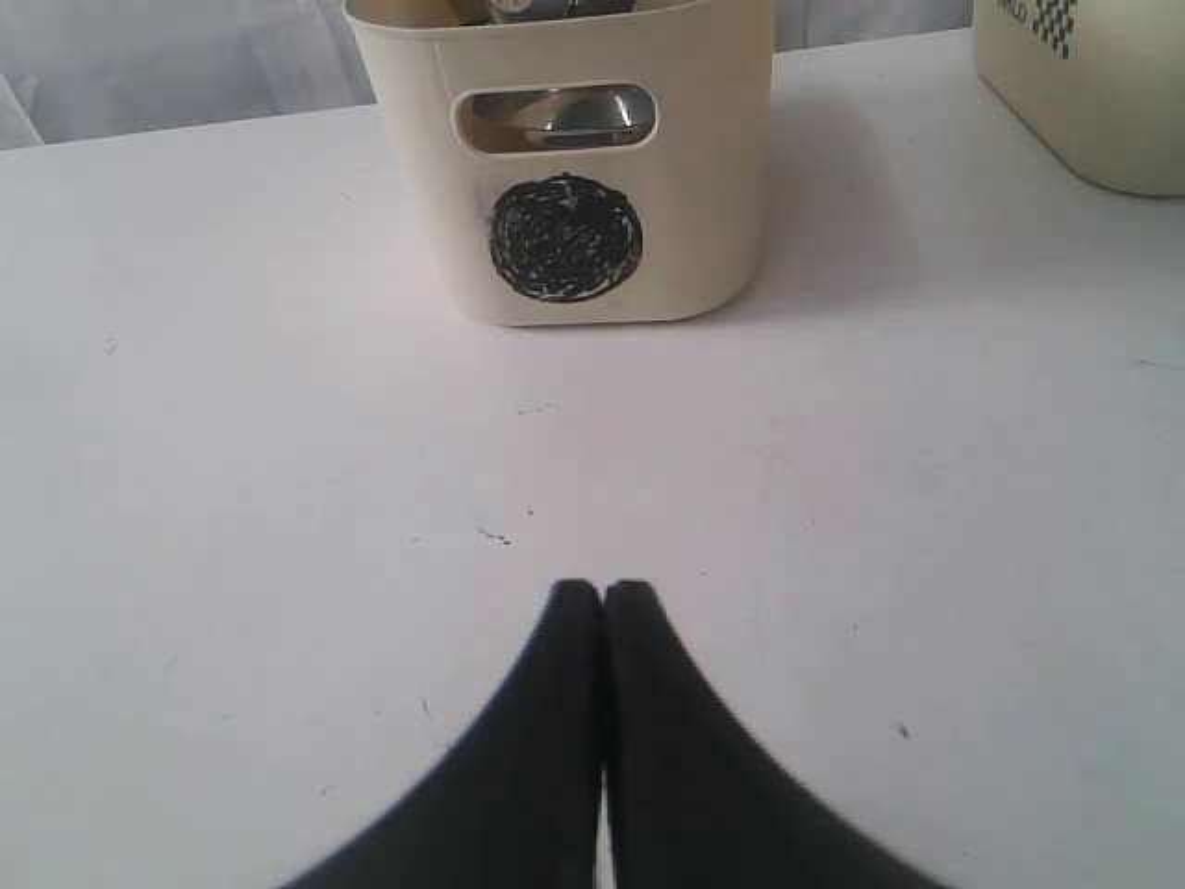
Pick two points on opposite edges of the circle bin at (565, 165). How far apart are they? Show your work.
Real size ≈ 15.1 cm
Edge pixels: (408, 163), (763, 163)
Size in pixels = 763 − 408 = 355 px
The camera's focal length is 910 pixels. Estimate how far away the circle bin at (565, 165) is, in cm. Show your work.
Distance = focal length × real size / size in pixels = 910 × 15.1 / 355 = 38.7 cm
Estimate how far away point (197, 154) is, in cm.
65.0
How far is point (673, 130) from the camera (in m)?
0.353
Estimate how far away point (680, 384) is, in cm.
39.1
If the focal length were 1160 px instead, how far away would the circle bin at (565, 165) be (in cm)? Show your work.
Distance = focal length × real size / size in pixels = 1160 × 15.1 / 355 = 49.3 cm
